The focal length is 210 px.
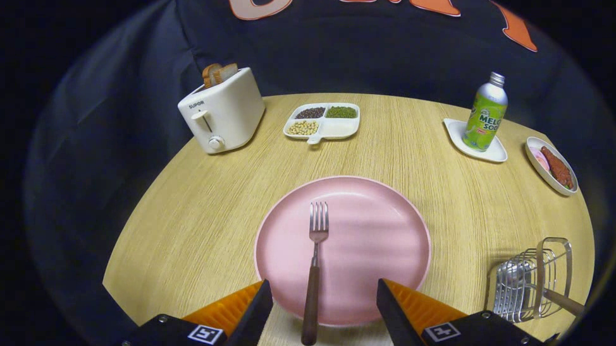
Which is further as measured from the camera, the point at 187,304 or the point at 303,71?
the point at 303,71

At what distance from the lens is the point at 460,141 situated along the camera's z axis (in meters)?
0.319

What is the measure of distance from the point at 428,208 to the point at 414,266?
9.9cm

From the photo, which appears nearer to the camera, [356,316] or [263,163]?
[356,316]

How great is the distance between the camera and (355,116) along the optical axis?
0.407m

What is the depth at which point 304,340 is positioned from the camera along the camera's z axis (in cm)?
11.3

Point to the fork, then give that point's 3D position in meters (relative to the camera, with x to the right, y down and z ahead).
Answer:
(314, 264), at (0.006, 0.109, 0.197)

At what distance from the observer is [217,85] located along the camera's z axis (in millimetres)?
326

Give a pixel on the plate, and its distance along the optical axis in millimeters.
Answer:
[375,252], 202 millimeters

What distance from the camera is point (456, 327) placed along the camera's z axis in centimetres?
4.6

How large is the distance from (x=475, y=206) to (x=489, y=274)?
0.116 meters

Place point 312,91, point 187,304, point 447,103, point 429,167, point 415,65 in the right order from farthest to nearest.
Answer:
point 312,91, point 447,103, point 415,65, point 429,167, point 187,304

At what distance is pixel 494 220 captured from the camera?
19.5cm

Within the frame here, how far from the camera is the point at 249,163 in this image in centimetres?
36.7

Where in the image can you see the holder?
(531, 280)

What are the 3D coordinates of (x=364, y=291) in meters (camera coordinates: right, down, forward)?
(0.056, 0.135, 0.170)

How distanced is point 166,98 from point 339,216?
85.7cm

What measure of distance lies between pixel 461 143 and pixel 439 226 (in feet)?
0.711

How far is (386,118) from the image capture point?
41.4cm

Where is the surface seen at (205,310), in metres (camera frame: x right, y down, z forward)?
(-0.061, 0.085, 0.081)
